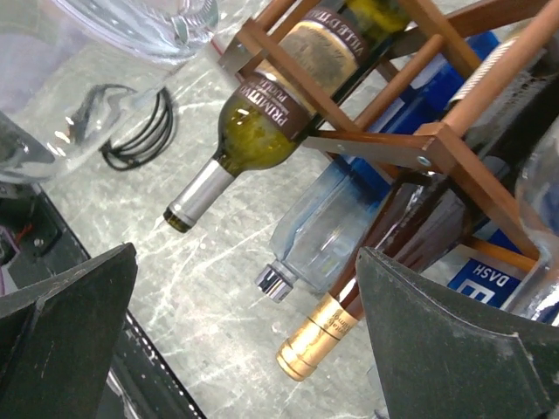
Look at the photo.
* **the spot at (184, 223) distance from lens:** 32.5 cm
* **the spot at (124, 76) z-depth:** 15.6 cm
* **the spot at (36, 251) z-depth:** 59.4 cm
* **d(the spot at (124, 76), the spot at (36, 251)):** 56.4 cm
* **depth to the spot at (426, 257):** 26.0 cm
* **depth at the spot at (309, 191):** 37.5 cm
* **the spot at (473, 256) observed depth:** 27.1 cm
